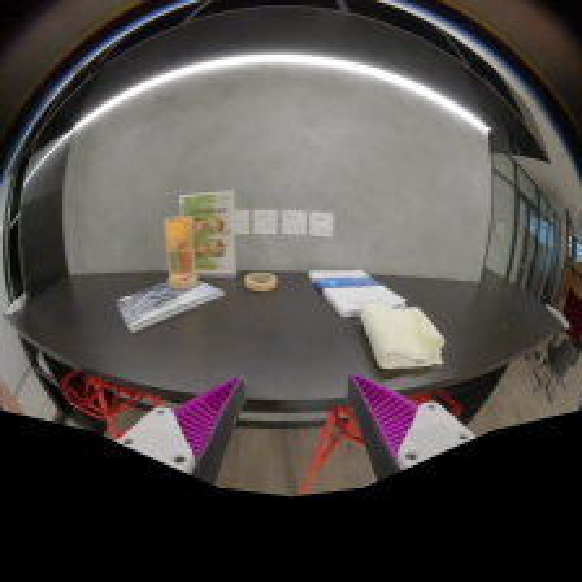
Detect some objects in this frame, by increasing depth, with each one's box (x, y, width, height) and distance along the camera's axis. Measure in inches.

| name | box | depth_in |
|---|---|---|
| pale yellow cloth | [361, 304, 83, 65] | 16.3 |
| blue and white book | [117, 283, 106, 50] | 20.8 |
| wooden ring | [166, 273, 31, 15] | 25.7 |
| blue and white book | [309, 270, 96, 47] | 26.2 |
| wooden ring | [244, 273, 34, 18] | 29.0 |

